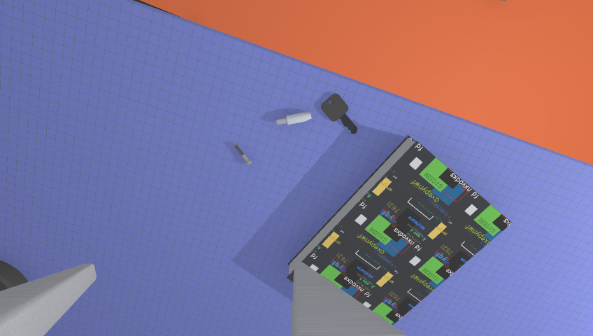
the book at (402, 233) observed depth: 320 mm
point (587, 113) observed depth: 993 mm
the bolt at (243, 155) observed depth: 320 mm
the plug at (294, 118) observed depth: 302 mm
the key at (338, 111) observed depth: 305 mm
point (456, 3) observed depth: 904 mm
